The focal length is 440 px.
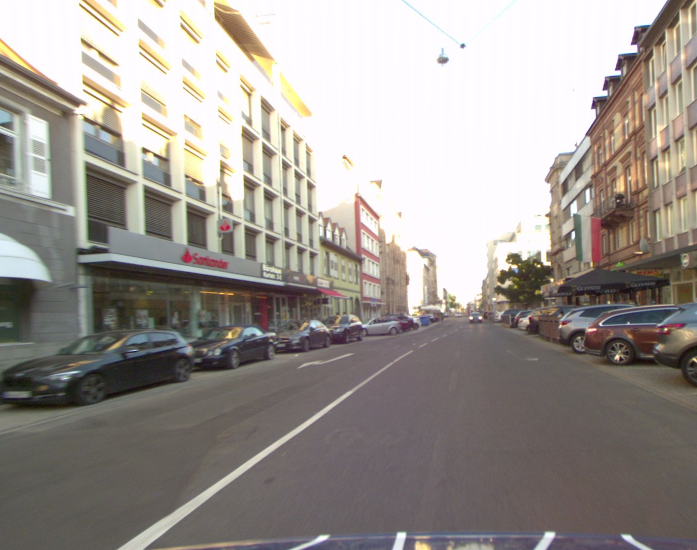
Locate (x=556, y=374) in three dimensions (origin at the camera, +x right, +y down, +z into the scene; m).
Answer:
(5.24, 2.47, 10.22)

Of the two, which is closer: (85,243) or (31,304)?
(31,304)

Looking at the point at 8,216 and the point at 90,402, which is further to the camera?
the point at 8,216

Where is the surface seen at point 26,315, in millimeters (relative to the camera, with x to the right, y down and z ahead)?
(-8779, 1202, 13362)

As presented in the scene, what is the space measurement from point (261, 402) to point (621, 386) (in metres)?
7.39

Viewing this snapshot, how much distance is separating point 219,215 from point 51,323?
10.6m

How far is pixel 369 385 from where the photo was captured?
992cm

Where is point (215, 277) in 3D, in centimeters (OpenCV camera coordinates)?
(-570, 19, 2042)

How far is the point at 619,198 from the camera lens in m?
27.2

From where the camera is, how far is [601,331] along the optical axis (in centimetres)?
1065

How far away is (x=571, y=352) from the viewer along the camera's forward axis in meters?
15.0

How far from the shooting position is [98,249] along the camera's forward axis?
15.9 meters

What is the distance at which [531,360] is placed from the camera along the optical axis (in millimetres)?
13289

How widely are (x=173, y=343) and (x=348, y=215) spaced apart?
138 ft

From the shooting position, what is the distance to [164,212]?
67.3 feet

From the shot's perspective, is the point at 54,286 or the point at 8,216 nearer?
the point at 8,216

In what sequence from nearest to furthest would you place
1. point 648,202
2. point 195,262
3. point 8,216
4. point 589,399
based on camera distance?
point 589,399 → point 8,216 → point 195,262 → point 648,202

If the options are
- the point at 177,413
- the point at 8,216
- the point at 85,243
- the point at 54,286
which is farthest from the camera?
the point at 85,243

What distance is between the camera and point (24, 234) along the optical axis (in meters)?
13.5

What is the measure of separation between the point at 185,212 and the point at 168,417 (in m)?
14.3

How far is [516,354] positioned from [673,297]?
13033 millimetres

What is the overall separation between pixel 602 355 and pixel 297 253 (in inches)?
980

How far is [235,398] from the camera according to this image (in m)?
9.56
